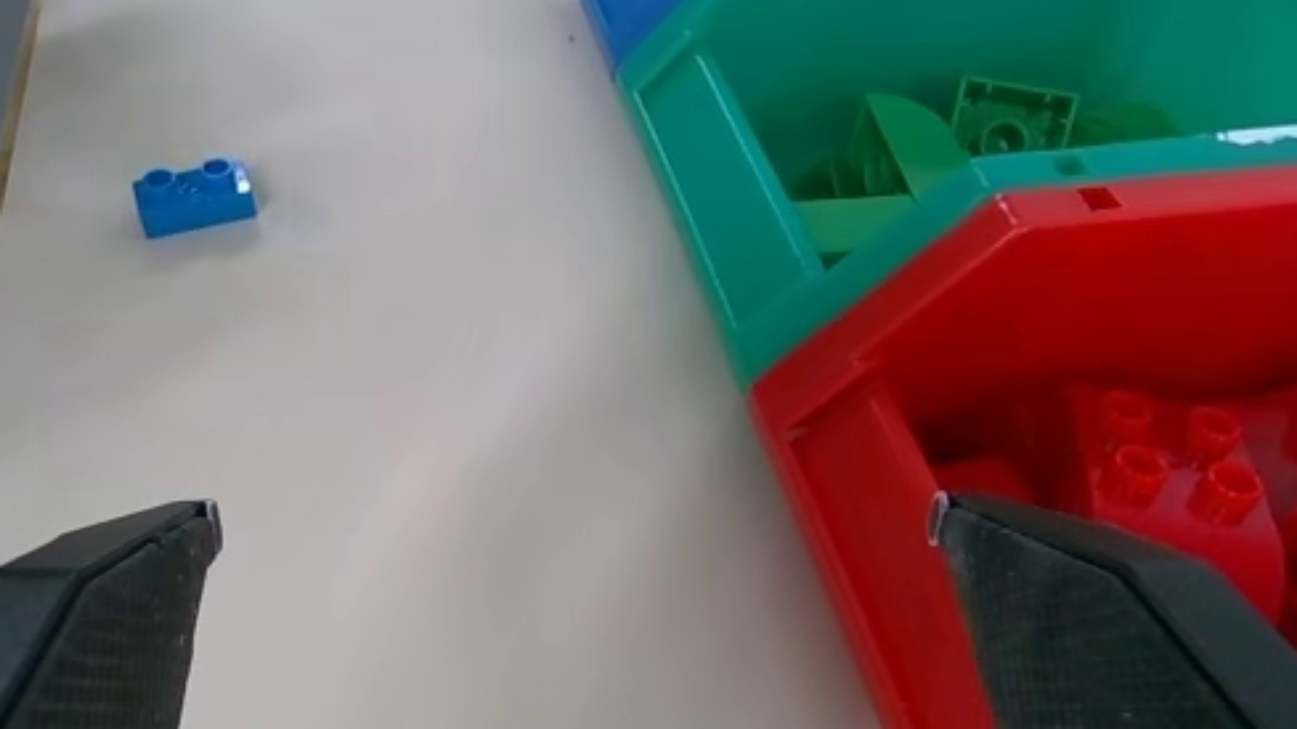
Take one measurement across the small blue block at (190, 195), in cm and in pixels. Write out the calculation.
True size ~ 3.1 cm
Edge pixels: (140, 207), (251, 182)
Size in the image = sqrt((251 - 140)**2 + (207 - 182)**2) = 114 px
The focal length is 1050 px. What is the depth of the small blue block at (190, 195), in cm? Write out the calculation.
Distance = focal length * true size / size in the image = 1050 * 3.1 / 114 = 28.6 cm
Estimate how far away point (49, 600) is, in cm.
7.1
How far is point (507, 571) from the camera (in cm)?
23.6
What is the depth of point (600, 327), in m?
0.281
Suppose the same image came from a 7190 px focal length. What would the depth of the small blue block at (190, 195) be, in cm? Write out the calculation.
Distance = focal length * true size / size in the image = 7190 * 3.1 / 114 = 195.5 cm
